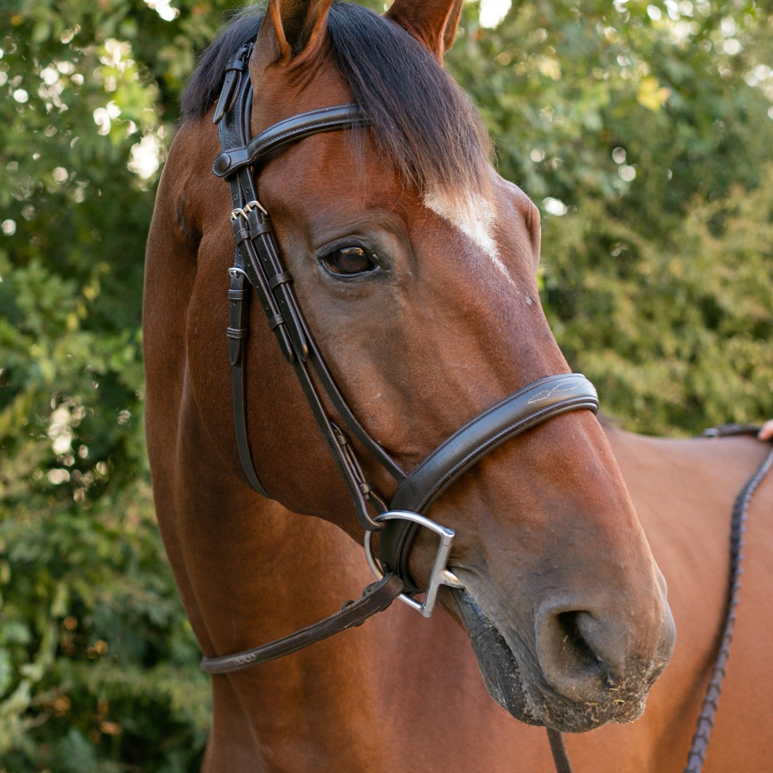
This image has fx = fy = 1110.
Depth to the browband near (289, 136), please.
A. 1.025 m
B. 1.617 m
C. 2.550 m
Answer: A.
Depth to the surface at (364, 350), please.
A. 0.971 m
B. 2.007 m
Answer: A.
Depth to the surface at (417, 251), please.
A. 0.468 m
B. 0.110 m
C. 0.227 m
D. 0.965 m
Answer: D.
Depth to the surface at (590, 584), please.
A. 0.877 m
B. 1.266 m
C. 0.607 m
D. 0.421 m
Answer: A.
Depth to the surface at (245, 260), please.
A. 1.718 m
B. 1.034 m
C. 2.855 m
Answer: B.
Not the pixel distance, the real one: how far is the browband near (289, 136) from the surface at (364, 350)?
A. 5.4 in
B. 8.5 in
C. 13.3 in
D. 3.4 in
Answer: B.
